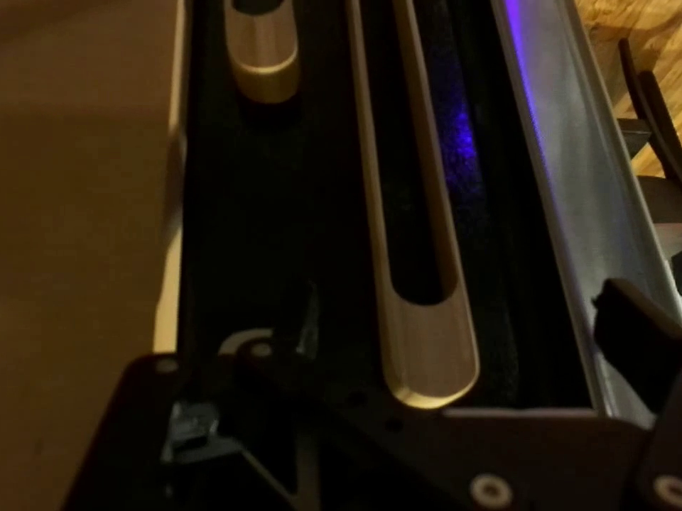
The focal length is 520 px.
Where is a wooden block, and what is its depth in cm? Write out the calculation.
Location: (260, 23)
Opposite edges: (228, 52), (297, 49)
Apparent size = √((297 - 228)² + (52 - 49)²) = 69 px
Actual size ≈ 2.5 cm
Depth = focal length × actual size / apparent size = 520 × 2.5 / 69 = 18.8 cm
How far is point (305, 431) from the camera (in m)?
0.096
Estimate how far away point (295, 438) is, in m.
0.099
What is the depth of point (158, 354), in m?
0.108
